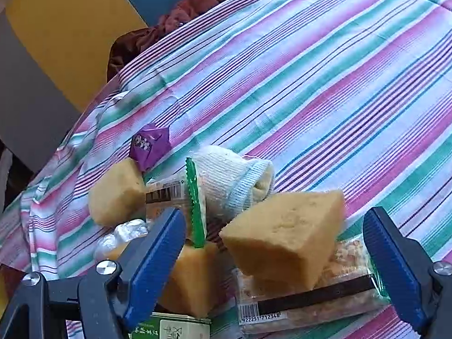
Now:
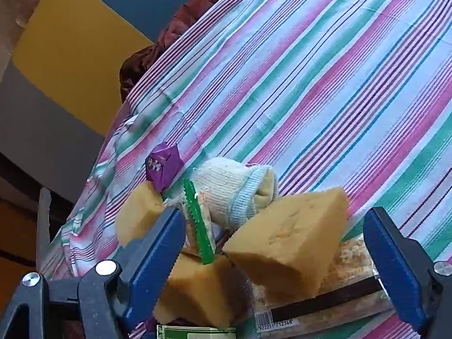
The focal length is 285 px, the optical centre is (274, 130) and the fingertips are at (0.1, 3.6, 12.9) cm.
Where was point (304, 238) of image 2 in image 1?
[311, 229]
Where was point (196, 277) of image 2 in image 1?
[186, 261]
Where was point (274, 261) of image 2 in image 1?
[281, 248]
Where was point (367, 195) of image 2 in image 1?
[362, 202]
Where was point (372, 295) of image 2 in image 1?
[363, 293]
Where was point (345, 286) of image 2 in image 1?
[339, 282]
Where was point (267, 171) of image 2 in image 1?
[268, 165]
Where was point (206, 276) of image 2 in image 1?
[195, 261]
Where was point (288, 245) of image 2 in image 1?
[295, 234]
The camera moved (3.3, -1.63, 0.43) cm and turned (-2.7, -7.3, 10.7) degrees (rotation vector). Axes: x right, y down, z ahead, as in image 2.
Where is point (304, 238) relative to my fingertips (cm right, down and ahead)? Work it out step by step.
Match in image 1: (311, 229)
Lens distortion: small
With the camera's turn undone = (311, 229) rotated by (2.7, 7.3, -10.7) degrees = (365, 205)
Disparity in x = 365 - 304 = 61 px
Pixels from centre = 365 - 274 = 91 px
Depth = (focal length * move right - pixels from centre * move ahead) / disparity = (285 * 3.3 - 91 * 0.43) / 61 = (940.5 - 39.13) / 61 = 901.37 / 61 = 14.8 cm
Right of the camera ≈ 1.7 cm
Down from the camera ≈ 6.0 cm
From the fingertips = (right, down, depth) - fingertips = (1.7, 6.0, 14.8) - (0.1, 3.6, 12.9) = (1.6, 2.4, 1.9) cm
Would closing now pinch that exact spot? no
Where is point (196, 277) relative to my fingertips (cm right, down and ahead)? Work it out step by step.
Match in image 1: (186, 261)
Lens distortion: too large to triangulate
Depth by eye ≈ 16.9 cm
Right of the camera ≈ -5.2 cm
Down from the camera ≈ 9.9 cm
From the fingertips = (right, down, depth) - fingertips = (-5.2, 9.9, 16.9) - (0.1, 3.6, 12.9) = (-5.3, 6.3, 4.0) cm
Would closing now pinch that exact spot? no
